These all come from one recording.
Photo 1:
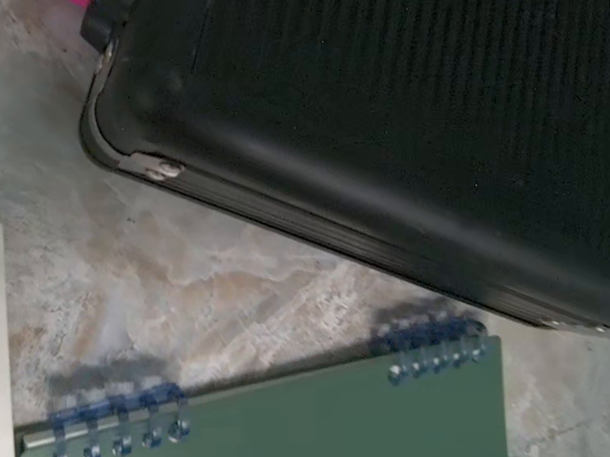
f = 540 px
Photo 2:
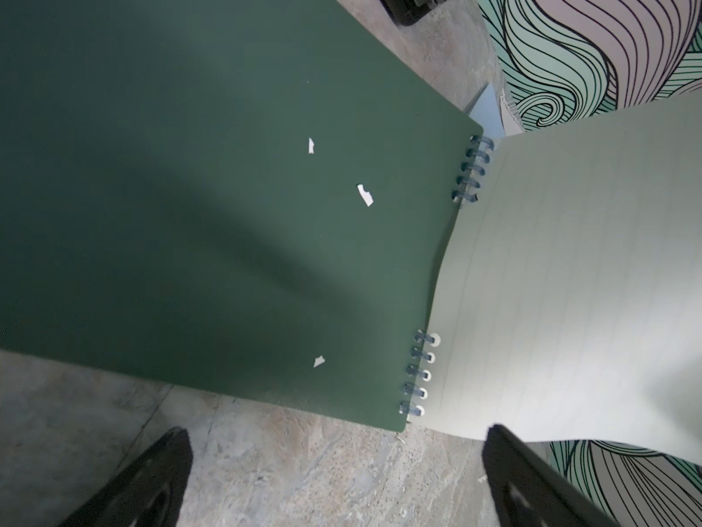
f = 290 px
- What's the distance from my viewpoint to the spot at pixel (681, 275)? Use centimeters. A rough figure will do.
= 14
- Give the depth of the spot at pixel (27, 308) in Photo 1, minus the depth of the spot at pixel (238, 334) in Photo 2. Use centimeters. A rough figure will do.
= 4
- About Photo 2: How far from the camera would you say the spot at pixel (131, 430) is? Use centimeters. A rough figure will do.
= 9
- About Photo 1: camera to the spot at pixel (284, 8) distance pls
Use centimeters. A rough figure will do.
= 13
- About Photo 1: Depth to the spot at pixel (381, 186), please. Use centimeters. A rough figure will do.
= 15
